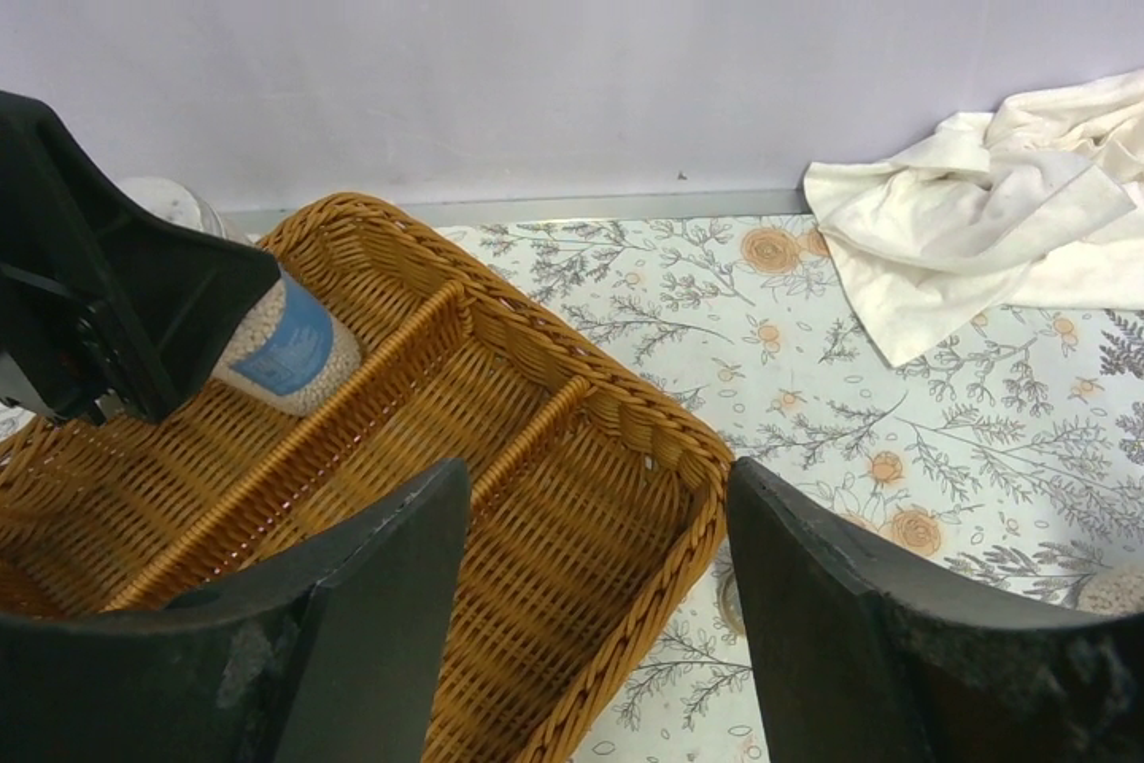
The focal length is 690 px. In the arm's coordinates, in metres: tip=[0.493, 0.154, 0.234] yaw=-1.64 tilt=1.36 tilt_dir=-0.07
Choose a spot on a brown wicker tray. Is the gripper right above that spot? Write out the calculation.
Brown wicker tray: pixel (97, 517)
Where the gripper would land: (592, 632)
Gap right in the picture: about -0.266 m
Gap up in the picture: about 0.057 m
Picture right, in the arm's axes = (cos(yaw), sin(yaw)) = (cos(-1.64), sin(-1.64)) = (-0.069, -0.998)
Picture up, in the arm's axes = (-sin(yaw), cos(yaw)) = (0.998, -0.069)
Move = gap right * picture right + gap up * picture up = -0.266 * (-0.069, -0.998) + 0.057 * (0.998, -0.069) = (0.075, 0.262) m
Target = tip + move = (0.493, 0.154) + (0.075, 0.262) = (0.568, 0.416) m
Distance to move = sqrt(0.075^2 + 0.262^2) = 0.273 m
Lined up (within 0.02 m)? 0.273 >= 0.02, so no
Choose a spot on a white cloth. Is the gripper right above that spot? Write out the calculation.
White cloth: pixel (1055, 199)
Where the gripper would land: (592, 632)
Gap right in the picture: about 0.247 m
Gap up in the picture: about 0.206 m
Picture right, in the arm's axes = (cos(yaw), sin(yaw)) = (cos(-1.64), sin(-1.64)) = (-0.069, -0.998)
Picture up, in the arm's axes = (-sin(yaw), cos(yaw)) = (0.998, -0.069)
Move = gap right * picture right + gap up * picture up = 0.247 * (-0.069, -0.998) + 0.206 * (0.998, -0.069) = (0.189, -0.261) m
Target = tip + move = (0.493, 0.154) + (0.189, -0.261) = (0.682, -0.107) m
Distance to move = sqrt(0.189^2 + (-0.261)^2) = 0.322 m
Lined up (within 0.02 m)? 0.322 >= 0.02, so no
